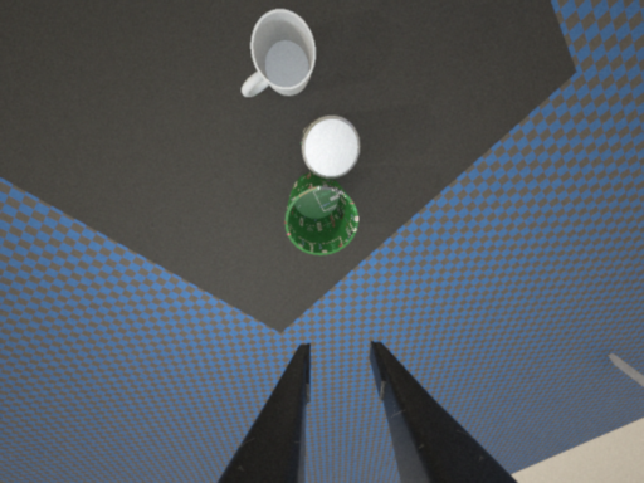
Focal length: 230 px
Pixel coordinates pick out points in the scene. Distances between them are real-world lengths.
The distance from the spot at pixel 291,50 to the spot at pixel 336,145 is 17 cm.
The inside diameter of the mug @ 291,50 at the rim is 7 cm.
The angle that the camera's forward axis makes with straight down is 28 deg.
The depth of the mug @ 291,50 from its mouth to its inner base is 9 cm.
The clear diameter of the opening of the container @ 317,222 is 9 cm.
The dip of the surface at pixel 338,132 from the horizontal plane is 0 deg.
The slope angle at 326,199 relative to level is 0 deg.
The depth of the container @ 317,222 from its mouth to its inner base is 13 cm.
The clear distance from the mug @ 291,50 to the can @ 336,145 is 4 cm.
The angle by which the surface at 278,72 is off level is 0 deg.
